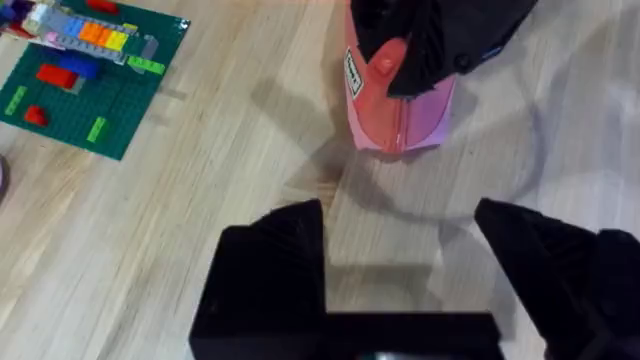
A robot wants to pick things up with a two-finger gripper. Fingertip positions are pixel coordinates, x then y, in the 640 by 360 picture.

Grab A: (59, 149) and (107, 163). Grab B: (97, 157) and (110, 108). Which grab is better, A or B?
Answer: B

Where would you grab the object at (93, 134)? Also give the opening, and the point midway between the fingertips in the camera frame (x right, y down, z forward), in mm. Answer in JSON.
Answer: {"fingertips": [[83, 120], [124, 145]], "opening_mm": 54, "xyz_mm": [-202, -48, 344]}

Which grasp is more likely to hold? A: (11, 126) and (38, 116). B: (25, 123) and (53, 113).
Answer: B

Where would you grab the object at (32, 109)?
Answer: [[29, 135], [55, 101]]

